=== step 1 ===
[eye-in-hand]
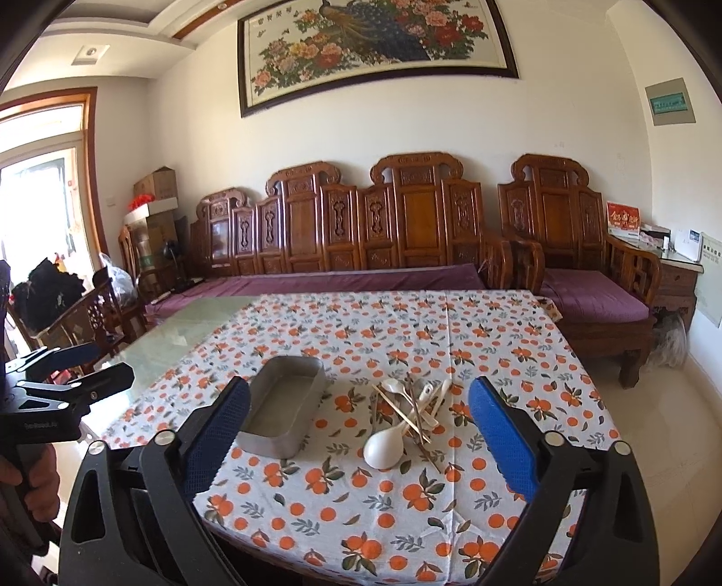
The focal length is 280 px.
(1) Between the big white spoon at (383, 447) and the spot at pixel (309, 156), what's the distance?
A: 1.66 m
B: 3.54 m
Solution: A
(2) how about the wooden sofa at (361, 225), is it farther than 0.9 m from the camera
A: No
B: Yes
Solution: B
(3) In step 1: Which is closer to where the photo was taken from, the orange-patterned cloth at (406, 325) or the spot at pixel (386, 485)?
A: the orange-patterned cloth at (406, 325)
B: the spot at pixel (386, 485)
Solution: B
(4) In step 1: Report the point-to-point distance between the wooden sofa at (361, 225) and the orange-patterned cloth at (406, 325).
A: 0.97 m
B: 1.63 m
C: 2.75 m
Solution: A
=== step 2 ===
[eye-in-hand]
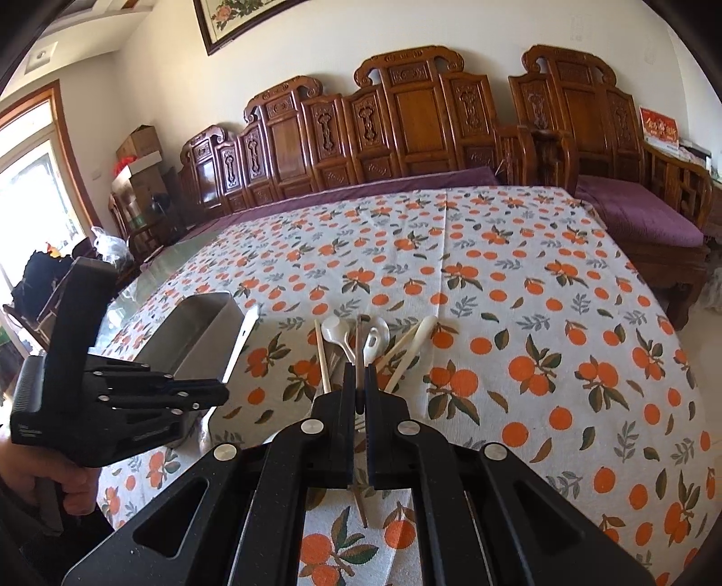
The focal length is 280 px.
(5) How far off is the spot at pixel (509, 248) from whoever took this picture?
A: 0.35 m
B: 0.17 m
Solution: A
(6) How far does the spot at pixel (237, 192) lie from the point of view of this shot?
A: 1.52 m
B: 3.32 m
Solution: A
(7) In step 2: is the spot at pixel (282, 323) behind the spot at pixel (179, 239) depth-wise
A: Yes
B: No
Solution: B
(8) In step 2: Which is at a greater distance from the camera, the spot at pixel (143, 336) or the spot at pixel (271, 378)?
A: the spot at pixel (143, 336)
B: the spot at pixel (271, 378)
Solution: A
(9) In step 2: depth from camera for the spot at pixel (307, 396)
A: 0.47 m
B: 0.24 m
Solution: B
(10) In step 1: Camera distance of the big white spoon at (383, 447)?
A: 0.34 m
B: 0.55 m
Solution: A
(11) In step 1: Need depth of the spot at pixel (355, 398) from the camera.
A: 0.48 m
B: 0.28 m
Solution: A
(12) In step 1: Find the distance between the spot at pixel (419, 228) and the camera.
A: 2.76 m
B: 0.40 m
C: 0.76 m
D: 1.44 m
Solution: D
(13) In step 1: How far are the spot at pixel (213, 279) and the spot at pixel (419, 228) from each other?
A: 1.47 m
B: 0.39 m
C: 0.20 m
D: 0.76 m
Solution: A
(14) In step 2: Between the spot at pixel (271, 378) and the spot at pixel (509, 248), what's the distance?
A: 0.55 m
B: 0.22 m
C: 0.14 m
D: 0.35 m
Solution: D
